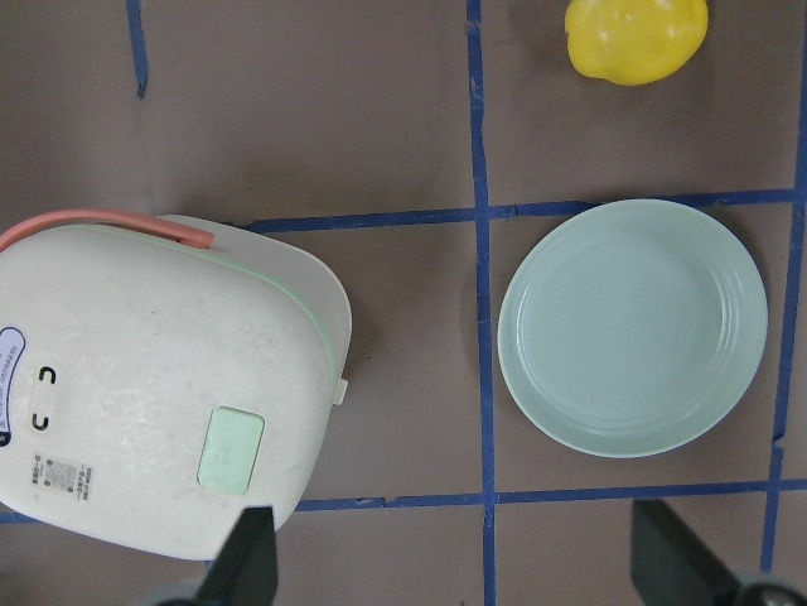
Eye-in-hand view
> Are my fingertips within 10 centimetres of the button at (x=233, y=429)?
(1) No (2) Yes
(1)
